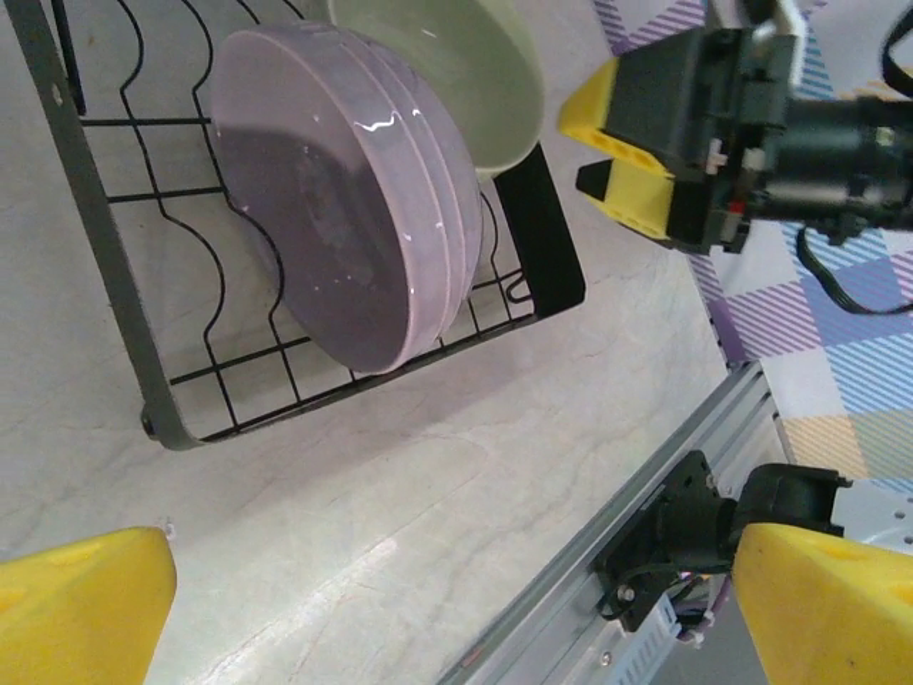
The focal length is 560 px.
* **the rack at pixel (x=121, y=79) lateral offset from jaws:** 174mm left.
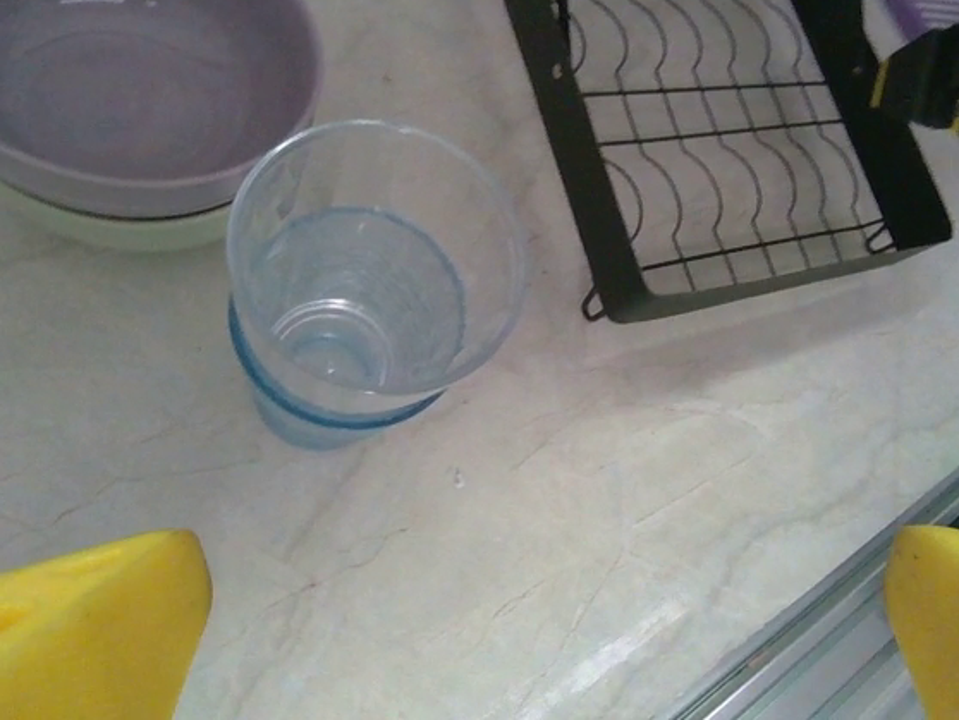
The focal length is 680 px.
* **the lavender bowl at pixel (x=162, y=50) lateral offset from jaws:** 184mm left.
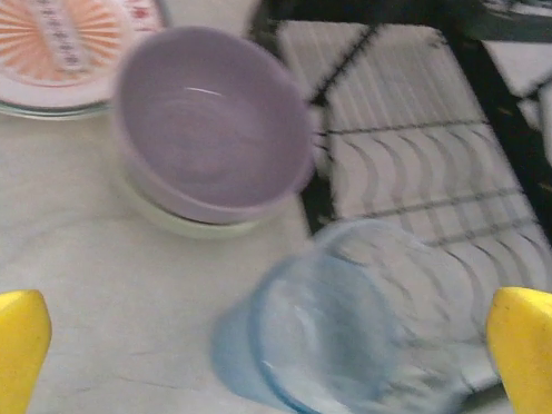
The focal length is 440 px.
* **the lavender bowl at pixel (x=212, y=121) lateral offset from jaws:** 44mm left.
